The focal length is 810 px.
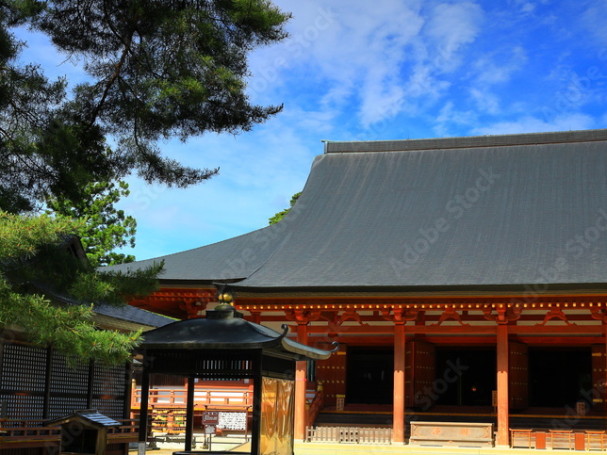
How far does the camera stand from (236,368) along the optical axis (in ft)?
26.6

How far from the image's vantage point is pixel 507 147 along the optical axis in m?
25.2

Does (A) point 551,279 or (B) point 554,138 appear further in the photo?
(B) point 554,138

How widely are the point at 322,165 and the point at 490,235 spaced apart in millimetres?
7721

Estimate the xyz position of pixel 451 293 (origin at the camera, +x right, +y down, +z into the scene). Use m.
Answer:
(3.26, 1.46, 17.65)

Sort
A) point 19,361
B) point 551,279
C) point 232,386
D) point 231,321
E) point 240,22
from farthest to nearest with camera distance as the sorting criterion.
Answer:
point 232,386
point 551,279
point 19,361
point 240,22
point 231,321

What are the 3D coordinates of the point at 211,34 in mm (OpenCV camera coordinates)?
(-1250, -2637, 11144)

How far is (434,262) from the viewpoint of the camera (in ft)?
64.3

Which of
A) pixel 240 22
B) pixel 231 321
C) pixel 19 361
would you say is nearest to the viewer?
pixel 231 321

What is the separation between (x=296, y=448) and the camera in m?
17.9

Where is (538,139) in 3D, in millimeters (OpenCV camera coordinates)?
(7413, -2764, 25164)

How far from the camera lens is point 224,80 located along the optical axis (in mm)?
11071

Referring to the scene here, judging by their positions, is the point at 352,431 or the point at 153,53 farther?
the point at 352,431

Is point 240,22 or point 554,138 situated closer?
point 240,22

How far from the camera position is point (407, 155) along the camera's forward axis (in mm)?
26203

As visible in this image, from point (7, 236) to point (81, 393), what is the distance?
8.01 metres

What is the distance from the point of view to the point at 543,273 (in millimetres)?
17746

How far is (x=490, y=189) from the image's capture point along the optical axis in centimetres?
2353

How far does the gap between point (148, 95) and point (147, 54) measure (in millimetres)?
740

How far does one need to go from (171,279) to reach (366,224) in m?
6.08

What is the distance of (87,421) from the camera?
8.28 m

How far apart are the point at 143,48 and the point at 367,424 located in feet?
39.8

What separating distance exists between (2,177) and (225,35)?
357 cm
